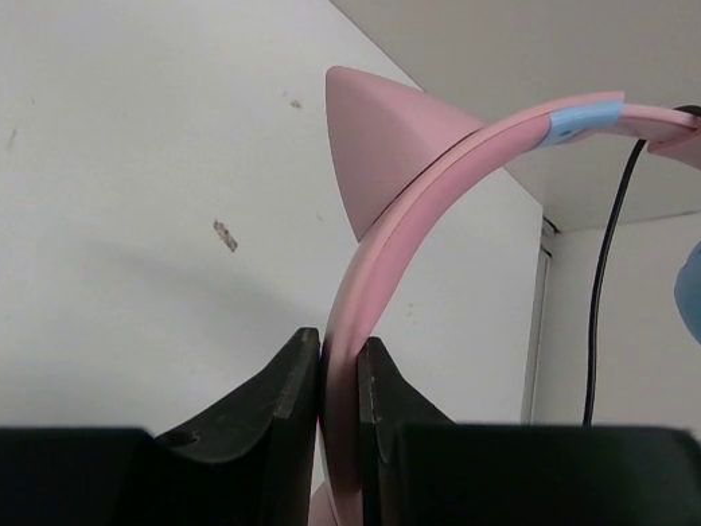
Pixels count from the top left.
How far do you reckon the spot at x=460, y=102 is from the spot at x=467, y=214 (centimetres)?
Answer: Just about 15.1 cm.
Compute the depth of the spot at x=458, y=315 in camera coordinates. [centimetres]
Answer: It's 70.8 cm away.
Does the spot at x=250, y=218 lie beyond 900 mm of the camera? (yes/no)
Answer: No
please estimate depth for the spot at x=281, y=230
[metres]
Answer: 0.521 m, roughly.
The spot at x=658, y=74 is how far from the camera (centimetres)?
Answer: The depth is 58.9 cm.
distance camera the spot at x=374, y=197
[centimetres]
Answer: Looks like 14.7 cm.
